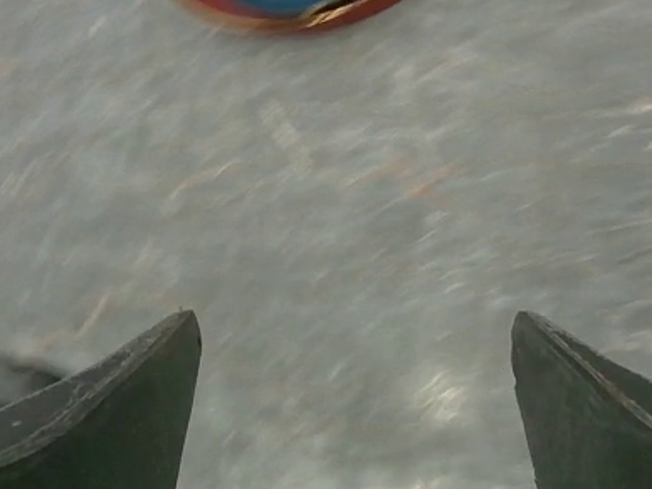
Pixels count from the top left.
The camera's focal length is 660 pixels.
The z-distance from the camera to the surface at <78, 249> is 19.5in.
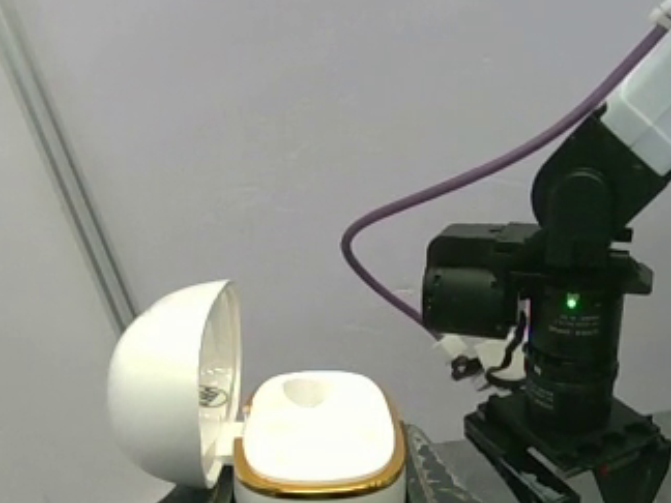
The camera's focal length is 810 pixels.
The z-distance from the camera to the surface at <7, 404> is 34.0in.
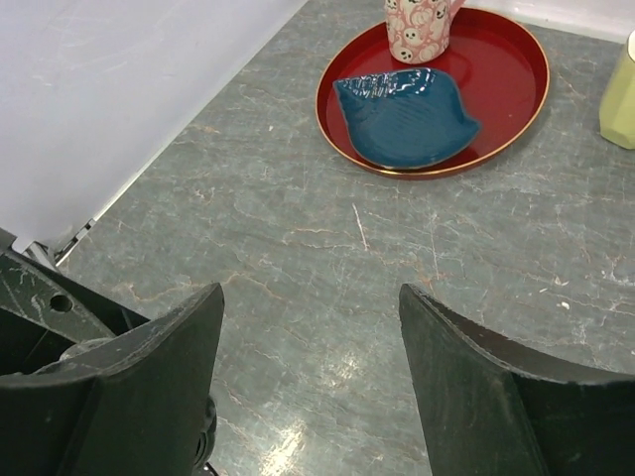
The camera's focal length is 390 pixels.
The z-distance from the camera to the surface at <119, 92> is 24.6in.
